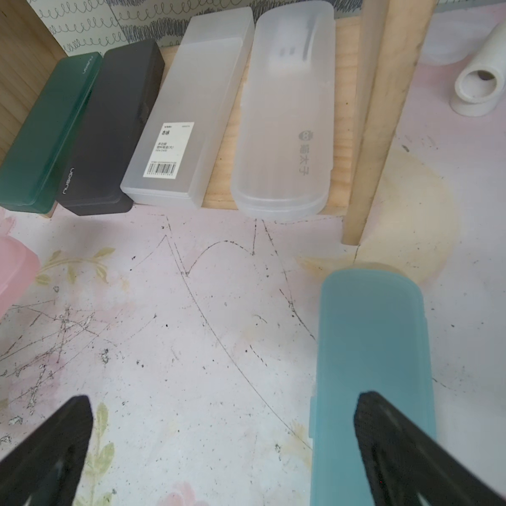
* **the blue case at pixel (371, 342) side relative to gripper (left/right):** right
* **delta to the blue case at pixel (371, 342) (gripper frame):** right by 11.2 cm, then down by 6.6 cm, then forward by 9.9 cm
